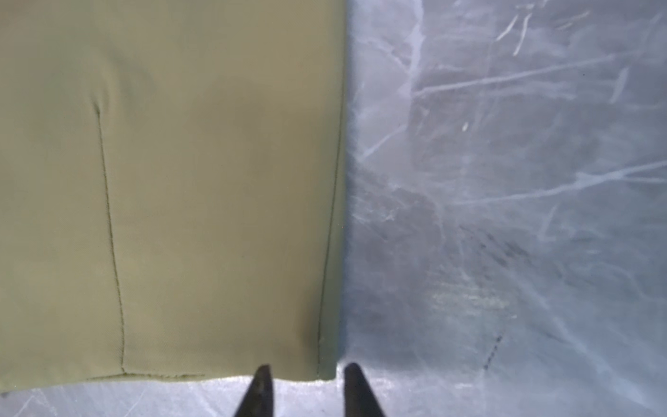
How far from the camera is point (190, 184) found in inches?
4.68

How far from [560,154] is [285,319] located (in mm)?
112

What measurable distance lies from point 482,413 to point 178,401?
119 mm

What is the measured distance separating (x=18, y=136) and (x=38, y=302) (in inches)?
2.56

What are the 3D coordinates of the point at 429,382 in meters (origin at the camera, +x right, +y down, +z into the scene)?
(0.035, 0.060, 0.124)

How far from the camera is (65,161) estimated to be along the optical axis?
0.12m

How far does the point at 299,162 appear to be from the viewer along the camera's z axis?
119mm

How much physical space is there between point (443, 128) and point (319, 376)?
9.8cm

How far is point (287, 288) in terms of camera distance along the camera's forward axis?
0.12 metres

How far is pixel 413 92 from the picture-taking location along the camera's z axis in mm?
117

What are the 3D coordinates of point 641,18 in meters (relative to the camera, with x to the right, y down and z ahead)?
(0.099, -0.058, 0.111)

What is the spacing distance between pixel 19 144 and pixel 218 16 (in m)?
0.10

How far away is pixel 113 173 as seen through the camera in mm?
119

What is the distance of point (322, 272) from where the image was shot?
122mm

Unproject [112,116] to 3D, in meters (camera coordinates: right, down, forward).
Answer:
(-0.086, -0.034, 0.117)

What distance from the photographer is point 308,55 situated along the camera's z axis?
11.7 centimetres

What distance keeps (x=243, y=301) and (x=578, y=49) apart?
0.474 feet

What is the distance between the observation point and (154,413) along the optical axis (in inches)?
5.23
